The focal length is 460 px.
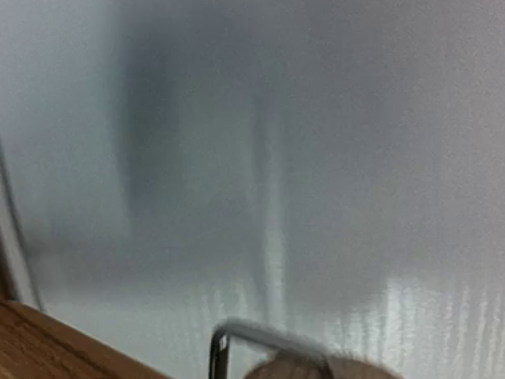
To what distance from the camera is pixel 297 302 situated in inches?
5.10

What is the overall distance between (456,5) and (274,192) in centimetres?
6.5

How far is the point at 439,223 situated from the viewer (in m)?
0.111

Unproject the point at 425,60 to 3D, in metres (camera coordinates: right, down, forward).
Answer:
(0.041, -0.029, 0.099)

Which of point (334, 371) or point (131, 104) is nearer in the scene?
point (334, 371)

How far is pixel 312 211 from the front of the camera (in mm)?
119

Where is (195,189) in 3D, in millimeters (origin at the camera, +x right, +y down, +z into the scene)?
(-16, 0, 126)

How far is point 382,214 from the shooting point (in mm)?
114

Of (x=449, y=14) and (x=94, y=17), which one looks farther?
(x=94, y=17)

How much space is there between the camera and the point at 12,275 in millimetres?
161

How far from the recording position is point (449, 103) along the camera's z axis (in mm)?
101

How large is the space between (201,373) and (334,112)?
98 millimetres

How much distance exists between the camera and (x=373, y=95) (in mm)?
105

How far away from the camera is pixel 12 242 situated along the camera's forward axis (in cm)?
15.5

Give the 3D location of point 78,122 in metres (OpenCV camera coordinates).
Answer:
(-0.052, -0.020, 0.129)

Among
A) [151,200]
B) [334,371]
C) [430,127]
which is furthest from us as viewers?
[151,200]

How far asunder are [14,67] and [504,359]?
0.578 ft

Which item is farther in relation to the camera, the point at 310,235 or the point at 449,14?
the point at 310,235

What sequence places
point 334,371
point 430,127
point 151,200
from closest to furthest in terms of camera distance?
point 334,371 < point 430,127 < point 151,200

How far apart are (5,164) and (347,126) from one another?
0.370ft

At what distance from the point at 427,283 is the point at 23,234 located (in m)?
0.134

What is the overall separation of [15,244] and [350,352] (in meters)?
0.123

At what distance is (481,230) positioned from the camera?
0.356ft
